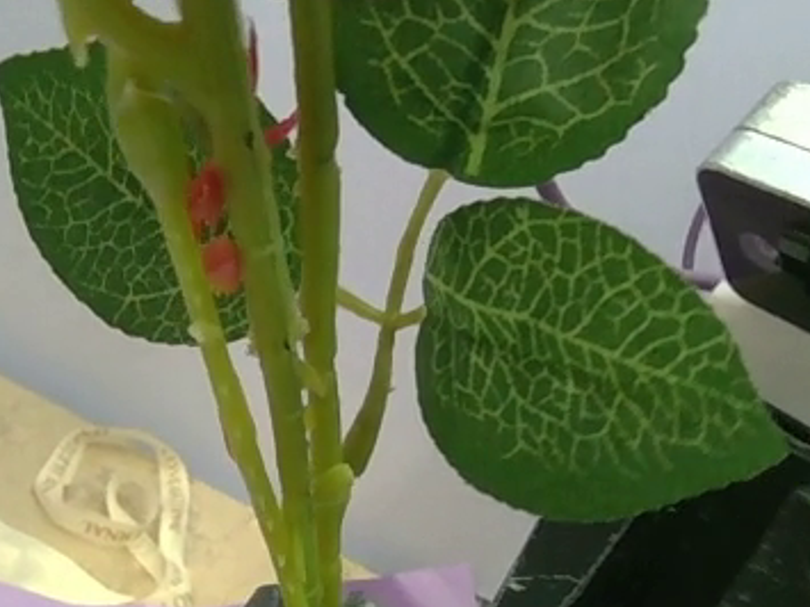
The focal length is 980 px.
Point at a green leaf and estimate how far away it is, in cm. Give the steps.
Position in the image: (594, 411)
Edge pixels: (487, 202), (643, 509)
Apparent size = √((643 - 487)² + (509 - 202)²) = 344 px
True size ≈ 3.6 cm
Depth = focal length · true size / apparent size = 980 · 3.6 / 344 = 10.3 cm
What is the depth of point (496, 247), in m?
0.102
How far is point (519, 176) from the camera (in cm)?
10.3
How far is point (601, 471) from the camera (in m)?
0.104
